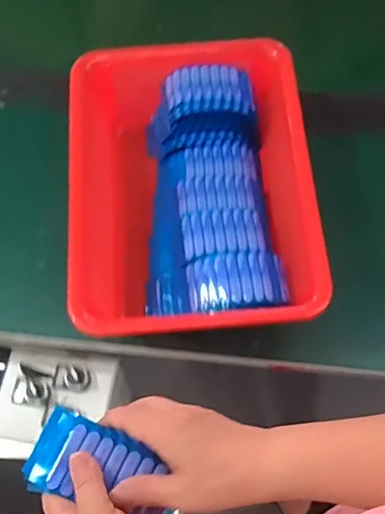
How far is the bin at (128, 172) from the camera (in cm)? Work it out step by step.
Opposite edges: (194, 42), (194, 331)
Physical size ≈ 33.5 cm
Apparent size = 331 - 42 = 289 px
Focal length ≈ 530 px
Distance = focal length × physical size / apparent size = 530 × 33.5 / 289 = 61.4 cm
